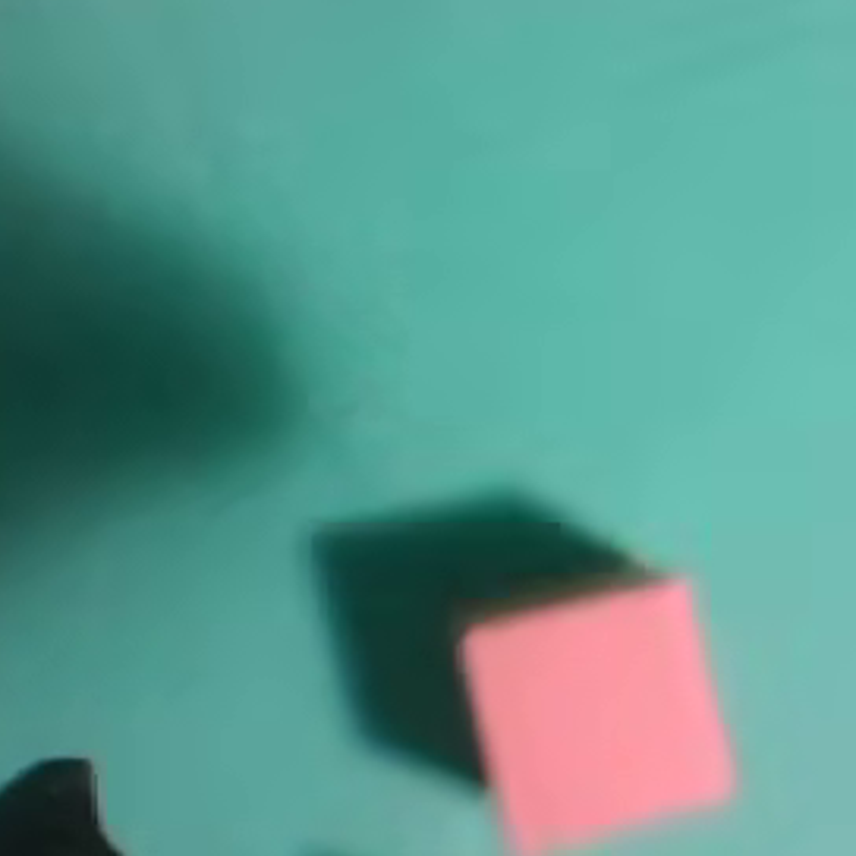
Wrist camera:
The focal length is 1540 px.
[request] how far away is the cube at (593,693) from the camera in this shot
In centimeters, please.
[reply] 19 cm or so.
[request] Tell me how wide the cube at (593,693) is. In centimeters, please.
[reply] My estimate is 3 cm.
